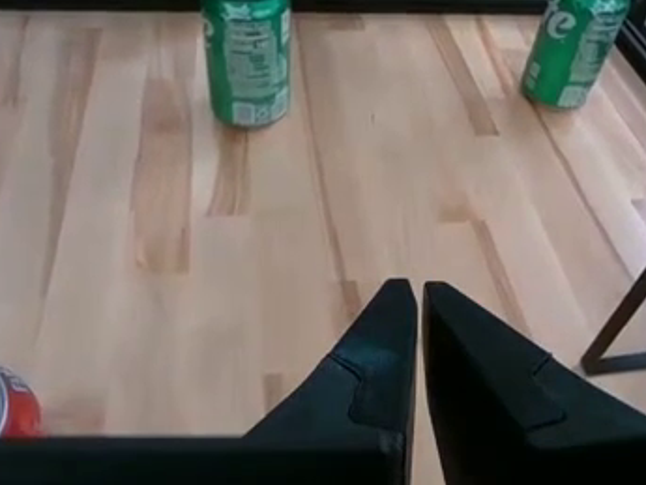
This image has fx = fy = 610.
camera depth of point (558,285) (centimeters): 42.0
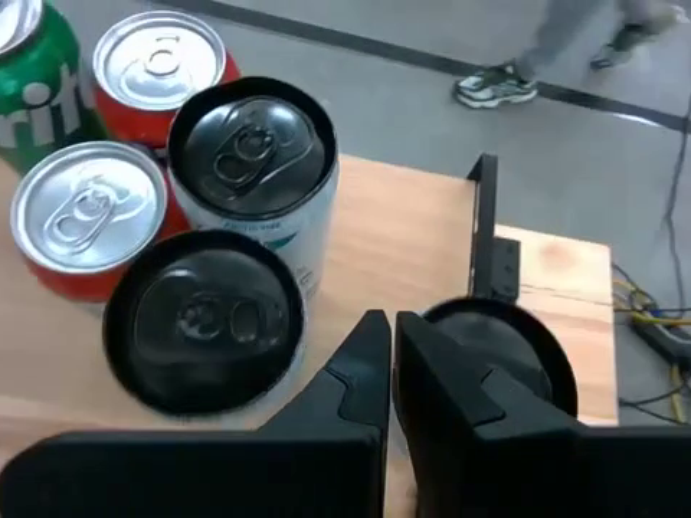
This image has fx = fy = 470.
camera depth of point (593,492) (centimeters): 3.5
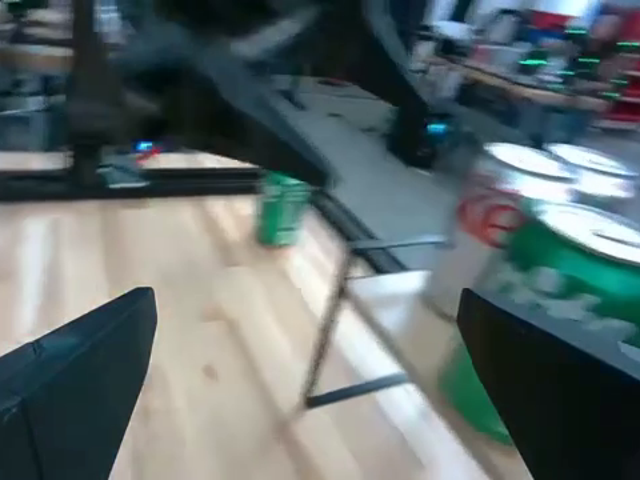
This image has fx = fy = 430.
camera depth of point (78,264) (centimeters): 50.0
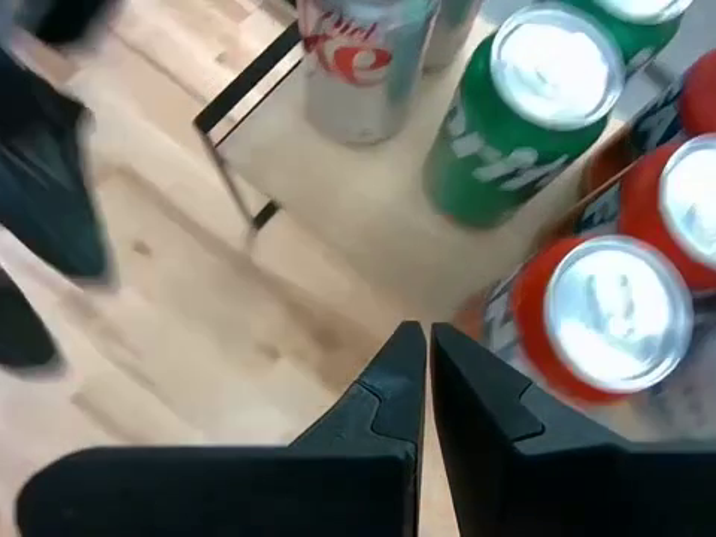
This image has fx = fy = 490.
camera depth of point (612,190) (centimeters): 20.4
